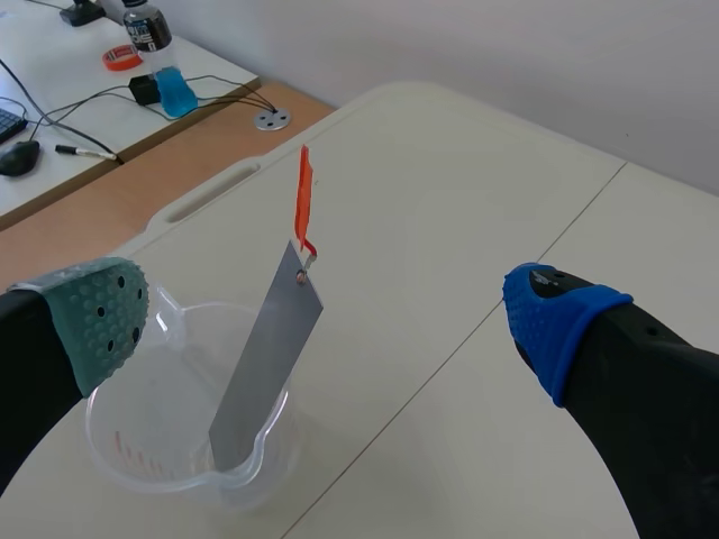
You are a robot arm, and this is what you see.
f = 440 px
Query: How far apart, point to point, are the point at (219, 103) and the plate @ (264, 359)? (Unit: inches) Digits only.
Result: 33.9
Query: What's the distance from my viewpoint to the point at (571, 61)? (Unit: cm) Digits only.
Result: 51.9
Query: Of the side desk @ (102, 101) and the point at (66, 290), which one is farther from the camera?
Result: side desk @ (102, 101)
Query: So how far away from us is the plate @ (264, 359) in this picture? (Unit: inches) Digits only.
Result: 8.1
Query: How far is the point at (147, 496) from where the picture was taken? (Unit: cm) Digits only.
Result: 25.9
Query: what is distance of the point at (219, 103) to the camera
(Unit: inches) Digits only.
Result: 36.5
